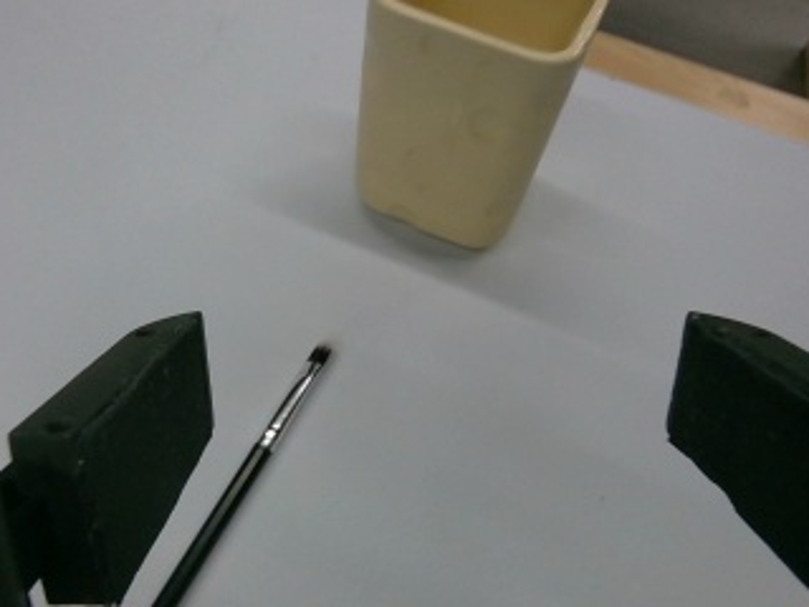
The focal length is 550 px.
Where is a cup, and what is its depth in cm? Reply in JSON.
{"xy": [471, 61], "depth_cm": 19.2}
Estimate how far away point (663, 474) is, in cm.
22.0
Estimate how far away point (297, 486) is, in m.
0.204
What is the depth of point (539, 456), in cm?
21.9
